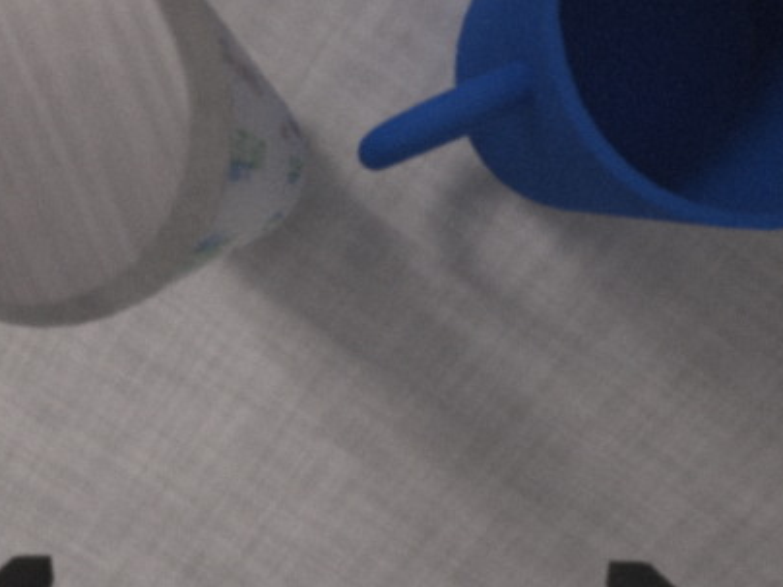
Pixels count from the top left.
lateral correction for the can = left
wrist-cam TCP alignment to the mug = right: 11.3 cm, up: 9.7 cm
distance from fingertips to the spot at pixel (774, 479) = 20.9 cm
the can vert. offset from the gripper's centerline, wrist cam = up: 6.9 cm
